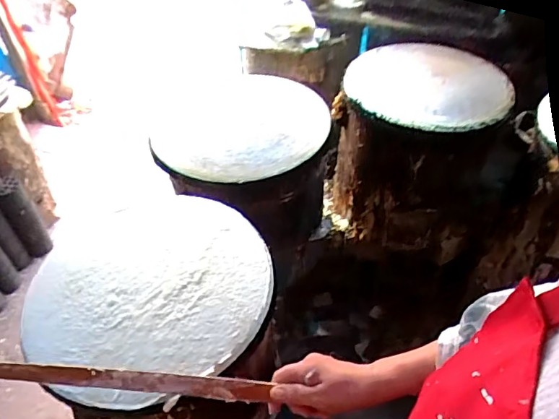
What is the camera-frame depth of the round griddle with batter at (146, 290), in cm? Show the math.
Edges: (24, 301), (272, 301)
True span parallel to the image plane ≈ 37.8 cm
Span in the image = 272 − 24 = 248 px
Focal length ≈ 470 px
Depth = focal length × true span ÷ span in the image = 470 × 37.8 ÷ 248 = 71.6 cm
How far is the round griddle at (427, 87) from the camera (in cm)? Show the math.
Edges: (342, 76), (515, 100)
True span parallel to the image plane ≈ 42.9 cm
Span in the image = √((515 − 342)² + (100 − 76)²) = 175 px
Depth = focal length × true span ÷ span in the image = 470 × 42.9 ÷ 175 = 115.2 cm
